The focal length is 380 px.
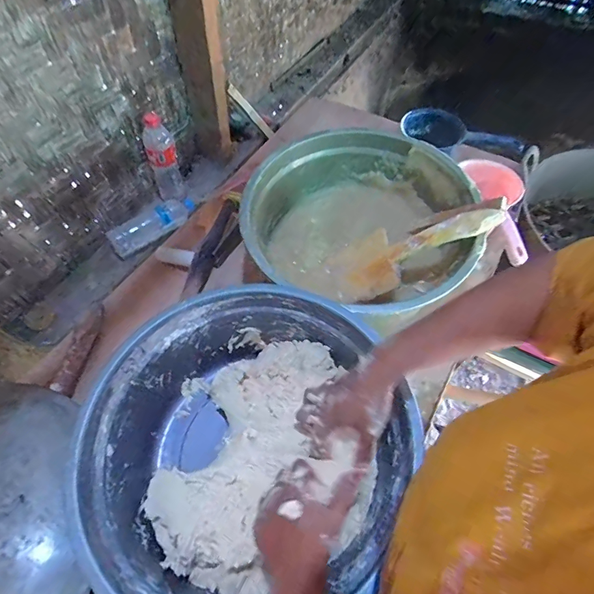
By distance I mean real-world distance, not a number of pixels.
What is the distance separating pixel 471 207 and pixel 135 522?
0.688 m

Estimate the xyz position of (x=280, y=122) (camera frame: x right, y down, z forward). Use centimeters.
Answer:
(-5.5, -57.5, 125.7)

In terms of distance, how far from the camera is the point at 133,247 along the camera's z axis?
0.935 metres

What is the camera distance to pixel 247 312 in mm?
603

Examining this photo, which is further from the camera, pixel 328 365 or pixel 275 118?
pixel 275 118

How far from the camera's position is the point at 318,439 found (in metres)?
0.443

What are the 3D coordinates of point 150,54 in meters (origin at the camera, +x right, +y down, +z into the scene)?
(-0.324, -0.535, 0.843)

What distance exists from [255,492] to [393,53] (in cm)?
205.2

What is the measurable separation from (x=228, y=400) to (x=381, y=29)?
6.053 feet

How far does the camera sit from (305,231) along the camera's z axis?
80.2 cm

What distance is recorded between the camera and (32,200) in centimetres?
76.9

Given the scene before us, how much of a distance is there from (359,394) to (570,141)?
2.200 m

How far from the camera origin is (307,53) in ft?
4.777

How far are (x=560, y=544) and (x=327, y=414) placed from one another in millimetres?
256

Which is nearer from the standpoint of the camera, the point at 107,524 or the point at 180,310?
the point at 107,524

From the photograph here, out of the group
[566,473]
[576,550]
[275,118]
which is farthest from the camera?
[275,118]

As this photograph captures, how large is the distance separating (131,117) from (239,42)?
41.4 centimetres

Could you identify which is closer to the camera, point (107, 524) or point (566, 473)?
point (566, 473)

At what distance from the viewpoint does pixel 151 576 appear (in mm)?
435

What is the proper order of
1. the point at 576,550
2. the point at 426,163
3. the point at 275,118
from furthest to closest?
1. the point at 275,118
2. the point at 426,163
3. the point at 576,550

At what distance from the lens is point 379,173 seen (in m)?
0.821

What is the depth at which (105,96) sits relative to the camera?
80.5 cm

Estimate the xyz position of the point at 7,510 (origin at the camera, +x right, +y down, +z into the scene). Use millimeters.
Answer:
(-337, 248, 444)
